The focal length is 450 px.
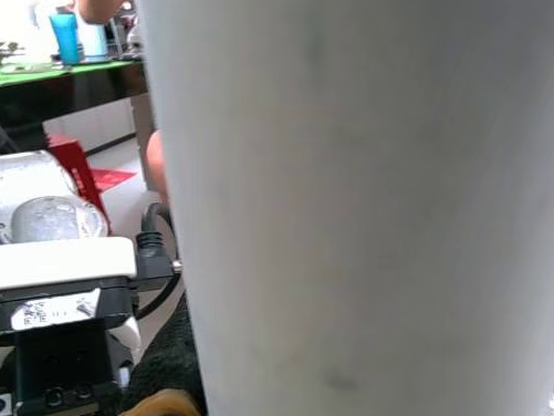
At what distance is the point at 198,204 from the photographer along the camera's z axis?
2.24 inches

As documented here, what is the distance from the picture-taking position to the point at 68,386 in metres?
0.166

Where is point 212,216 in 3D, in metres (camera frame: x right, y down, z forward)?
(-0.008, 0.001, 0.056)

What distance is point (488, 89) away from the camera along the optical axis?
0.045m

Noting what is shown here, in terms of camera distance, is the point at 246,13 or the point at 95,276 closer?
the point at 246,13

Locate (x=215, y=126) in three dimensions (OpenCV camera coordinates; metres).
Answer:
(-0.007, -0.009, 0.052)

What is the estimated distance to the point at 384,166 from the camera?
0.155 ft

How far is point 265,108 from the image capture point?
4.9 centimetres

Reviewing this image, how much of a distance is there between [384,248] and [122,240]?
0.132 meters

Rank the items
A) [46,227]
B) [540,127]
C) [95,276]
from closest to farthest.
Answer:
[540,127] < [95,276] < [46,227]

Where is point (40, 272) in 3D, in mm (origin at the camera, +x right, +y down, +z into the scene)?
(-77, 21, 146)

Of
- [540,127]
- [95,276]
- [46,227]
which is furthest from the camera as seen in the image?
[46,227]

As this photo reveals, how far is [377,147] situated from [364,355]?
25mm

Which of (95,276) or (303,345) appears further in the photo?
(95,276)

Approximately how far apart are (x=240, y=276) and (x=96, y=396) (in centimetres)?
13.8

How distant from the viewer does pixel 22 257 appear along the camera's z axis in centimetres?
14.7

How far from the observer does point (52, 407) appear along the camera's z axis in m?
0.158

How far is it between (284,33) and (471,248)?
0.101 feet

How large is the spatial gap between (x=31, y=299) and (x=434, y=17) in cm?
14.4

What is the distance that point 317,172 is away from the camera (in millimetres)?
49

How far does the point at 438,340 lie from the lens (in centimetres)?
5.2
